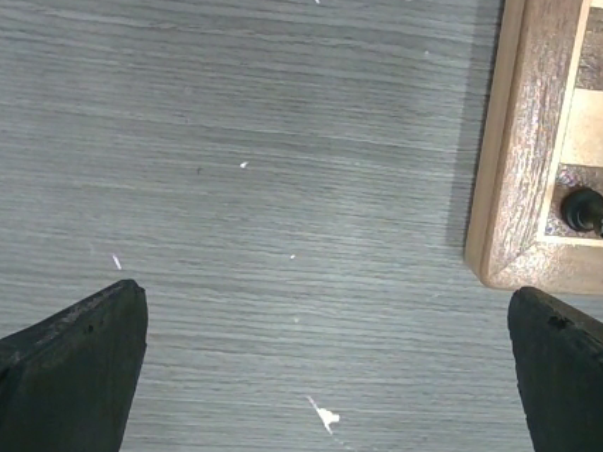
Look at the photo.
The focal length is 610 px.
### i need the depth for the spot at pixel x=329, y=208
Answer in centimeters. Roughly is fine. Leave out the unit.
26

### From where this photo was taken, how far away is the spot at pixel x=545, y=151? Answer in centimeters. Roughly is fine. Leave out the unit.
23

### Are the camera and the spot at pixel x=524, y=342 separated by more than 30 cm? (Y/N)
N

